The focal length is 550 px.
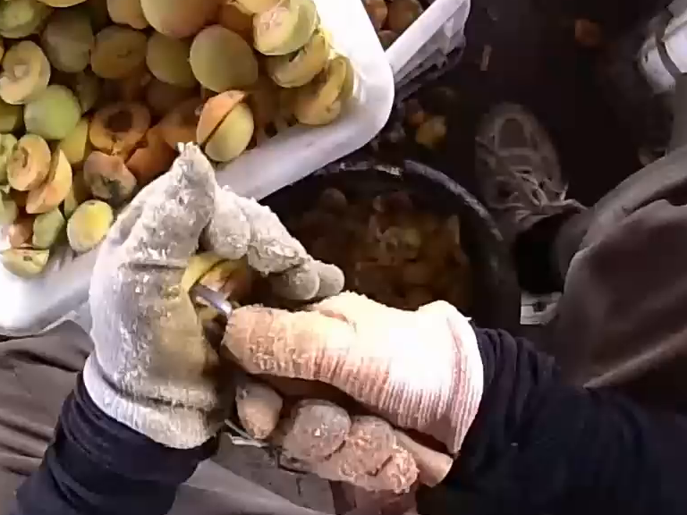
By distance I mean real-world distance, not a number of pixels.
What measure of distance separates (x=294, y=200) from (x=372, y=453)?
0.415 m

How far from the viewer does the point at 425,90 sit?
64.3cm

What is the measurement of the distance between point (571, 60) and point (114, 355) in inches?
24.05

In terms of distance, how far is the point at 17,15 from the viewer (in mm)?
318

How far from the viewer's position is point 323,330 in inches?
8.53

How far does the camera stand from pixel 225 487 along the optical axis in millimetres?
433

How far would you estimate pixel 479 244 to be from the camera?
1.649ft

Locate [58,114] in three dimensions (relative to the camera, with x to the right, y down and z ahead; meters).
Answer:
(-0.217, -0.110, 0.373)

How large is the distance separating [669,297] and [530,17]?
478 mm

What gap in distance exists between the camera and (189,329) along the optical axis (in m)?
0.218

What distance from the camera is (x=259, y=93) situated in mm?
369

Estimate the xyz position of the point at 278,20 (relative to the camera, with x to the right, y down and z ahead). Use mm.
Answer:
(-37, -147, 318)

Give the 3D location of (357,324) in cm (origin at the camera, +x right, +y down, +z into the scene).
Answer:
(0.6, 2.7, 21.9)

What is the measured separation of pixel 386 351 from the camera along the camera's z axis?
21.3 centimetres

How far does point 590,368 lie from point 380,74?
0.224m

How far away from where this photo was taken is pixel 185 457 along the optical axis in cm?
23.7
